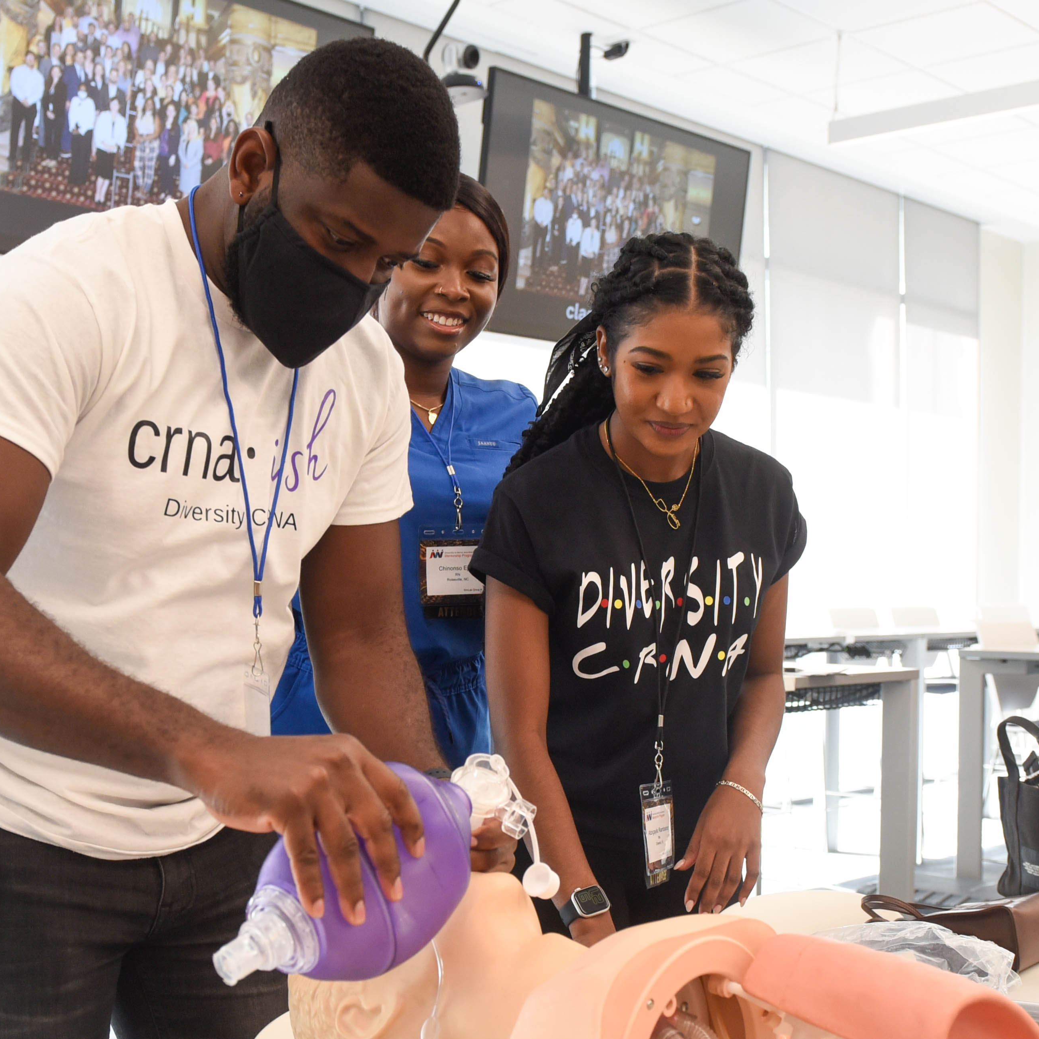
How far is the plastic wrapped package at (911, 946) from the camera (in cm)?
147.7
